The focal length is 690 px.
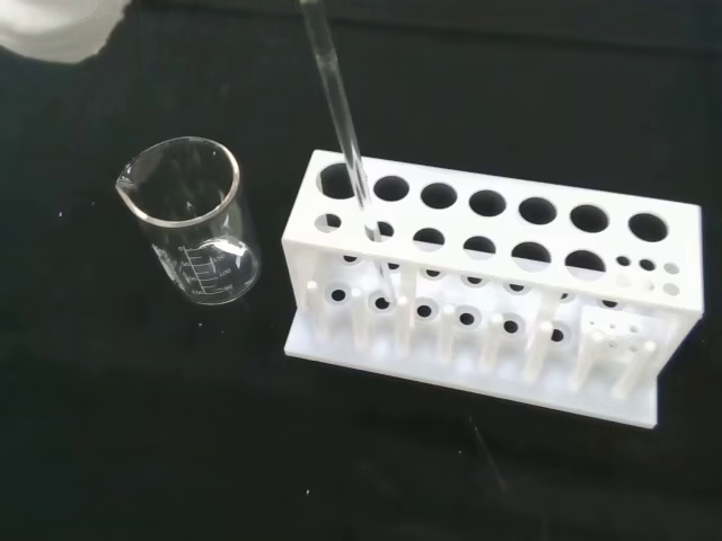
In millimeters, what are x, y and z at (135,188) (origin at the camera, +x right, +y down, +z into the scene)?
(-138, -50, 421)

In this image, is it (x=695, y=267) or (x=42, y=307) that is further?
(x=42, y=307)

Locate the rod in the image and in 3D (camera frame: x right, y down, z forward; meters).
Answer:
(344, 124), at (-0.009, -0.068, 0.317)

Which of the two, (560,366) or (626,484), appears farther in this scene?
(560,366)

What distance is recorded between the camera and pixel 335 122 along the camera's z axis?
0.317 metres

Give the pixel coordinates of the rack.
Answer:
[484, 283]

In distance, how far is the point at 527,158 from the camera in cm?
53.1

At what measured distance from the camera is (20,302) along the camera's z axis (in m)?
0.478

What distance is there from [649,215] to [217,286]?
26.7 centimetres

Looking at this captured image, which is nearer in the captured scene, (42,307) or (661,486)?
(661,486)

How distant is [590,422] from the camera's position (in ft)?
1.362

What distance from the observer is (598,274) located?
378 millimetres

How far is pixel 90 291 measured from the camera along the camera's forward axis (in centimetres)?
48.1

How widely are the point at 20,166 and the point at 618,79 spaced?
1.597ft

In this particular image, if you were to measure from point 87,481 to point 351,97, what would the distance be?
352 mm

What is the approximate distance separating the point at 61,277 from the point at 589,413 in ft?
1.193

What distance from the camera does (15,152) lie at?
1.826 feet

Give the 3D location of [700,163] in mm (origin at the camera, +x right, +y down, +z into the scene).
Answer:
(251, -80, 520)

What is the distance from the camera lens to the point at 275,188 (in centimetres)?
52.6
